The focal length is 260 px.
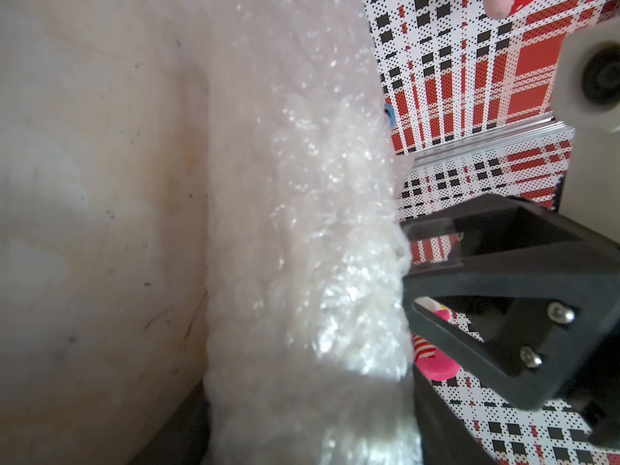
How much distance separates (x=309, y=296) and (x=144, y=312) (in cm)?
5.5

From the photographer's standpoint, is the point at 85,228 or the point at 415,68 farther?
the point at 415,68

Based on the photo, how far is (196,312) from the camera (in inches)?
3.84

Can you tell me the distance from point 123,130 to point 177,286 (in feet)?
0.163

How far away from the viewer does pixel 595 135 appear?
0.335 ft

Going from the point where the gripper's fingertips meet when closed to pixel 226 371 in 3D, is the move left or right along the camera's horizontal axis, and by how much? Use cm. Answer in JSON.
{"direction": "left", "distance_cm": 2.0}

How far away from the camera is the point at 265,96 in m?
0.066

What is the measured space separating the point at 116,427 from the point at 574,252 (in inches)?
6.08

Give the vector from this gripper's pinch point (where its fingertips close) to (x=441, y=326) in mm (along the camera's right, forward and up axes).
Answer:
(54, 13, 13)

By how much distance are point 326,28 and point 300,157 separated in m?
0.040

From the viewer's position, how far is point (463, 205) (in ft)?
0.470

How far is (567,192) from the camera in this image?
118mm

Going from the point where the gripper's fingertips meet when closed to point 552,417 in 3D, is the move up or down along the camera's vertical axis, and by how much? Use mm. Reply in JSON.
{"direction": "down", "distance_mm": 297}

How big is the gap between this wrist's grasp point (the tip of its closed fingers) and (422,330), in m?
0.051

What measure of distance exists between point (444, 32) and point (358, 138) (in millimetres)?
603

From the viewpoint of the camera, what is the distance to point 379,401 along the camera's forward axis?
0.062m

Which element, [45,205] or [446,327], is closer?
[45,205]

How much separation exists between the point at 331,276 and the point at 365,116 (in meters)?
0.044

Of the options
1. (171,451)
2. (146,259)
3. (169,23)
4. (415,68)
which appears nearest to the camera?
(171,451)

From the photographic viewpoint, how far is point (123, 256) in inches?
3.01

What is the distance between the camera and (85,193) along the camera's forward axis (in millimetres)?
69

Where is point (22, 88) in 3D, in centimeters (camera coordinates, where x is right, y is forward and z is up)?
(-6.7, 6.0, 3.1)

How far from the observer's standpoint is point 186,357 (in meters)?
0.092

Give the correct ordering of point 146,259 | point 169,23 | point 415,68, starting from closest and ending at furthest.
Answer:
point 146,259 < point 169,23 < point 415,68

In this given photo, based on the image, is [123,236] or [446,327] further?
[446,327]

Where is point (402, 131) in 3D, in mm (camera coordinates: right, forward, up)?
(256, 719, 262)

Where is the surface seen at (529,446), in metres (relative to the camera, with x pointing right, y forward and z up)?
(0.443, 0.526, -0.404)
